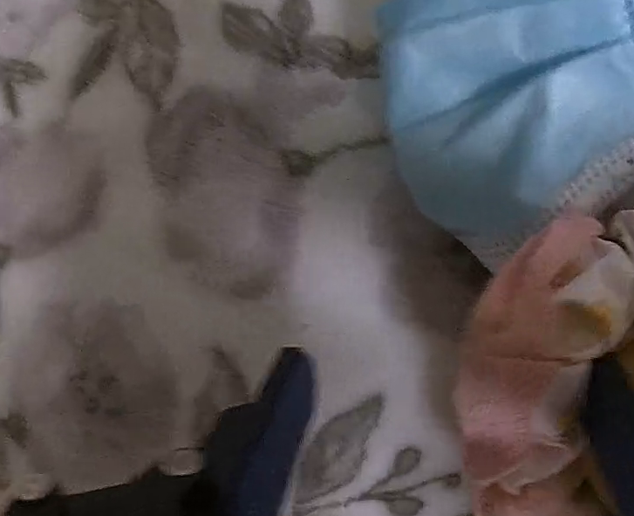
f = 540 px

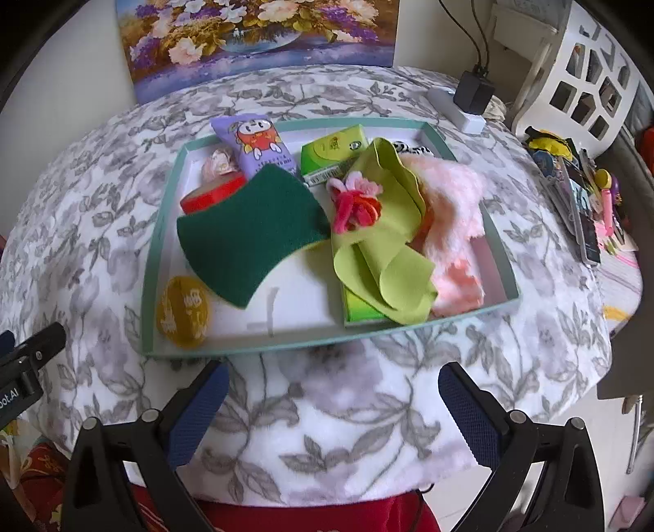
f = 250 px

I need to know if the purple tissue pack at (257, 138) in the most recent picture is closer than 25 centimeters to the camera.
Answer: Yes
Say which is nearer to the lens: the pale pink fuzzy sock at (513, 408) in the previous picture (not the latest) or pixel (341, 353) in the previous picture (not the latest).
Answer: The pale pink fuzzy sock at (513, 408) in the previous picture (not the latest)
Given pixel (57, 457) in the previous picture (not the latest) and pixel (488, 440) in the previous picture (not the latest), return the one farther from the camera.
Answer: Pixel (57, 457) in the previous picture (not the latest)
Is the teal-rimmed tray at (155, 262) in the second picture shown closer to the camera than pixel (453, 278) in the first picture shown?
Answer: No
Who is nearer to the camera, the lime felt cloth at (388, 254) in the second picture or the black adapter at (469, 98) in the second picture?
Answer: The lime felt cloth
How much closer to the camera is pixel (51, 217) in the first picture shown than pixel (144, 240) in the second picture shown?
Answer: 4.7 centimeters
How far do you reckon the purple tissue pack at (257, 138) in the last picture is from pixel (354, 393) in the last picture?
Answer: 22.4 centimeters
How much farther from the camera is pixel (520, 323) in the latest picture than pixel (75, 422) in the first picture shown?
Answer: 3.6 centimeters
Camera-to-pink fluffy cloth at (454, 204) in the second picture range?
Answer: 14.9 centimeters
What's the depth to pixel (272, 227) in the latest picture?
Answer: 16.1 centimeters
